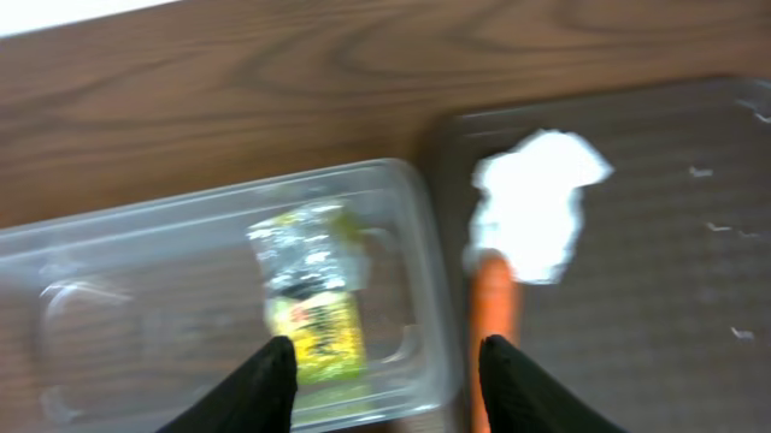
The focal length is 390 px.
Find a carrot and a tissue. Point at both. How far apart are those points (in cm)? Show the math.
Carrot: pixel (496, 294), depth ≈ 26.0 cm
Tissue: pixel (531, 179), depth ≈ 28.4 cm
Gap across the image ≈ 8.5 cm
Depth gap = 28.4 − 26.0 = 2.4 cm
Straight-line distance = √(gap across the image² + depth gap²) = √(8.5² + 2.4²) = 8.8 cm
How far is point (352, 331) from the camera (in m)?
0.279
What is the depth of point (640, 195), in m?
0.294
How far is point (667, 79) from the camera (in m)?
0.319
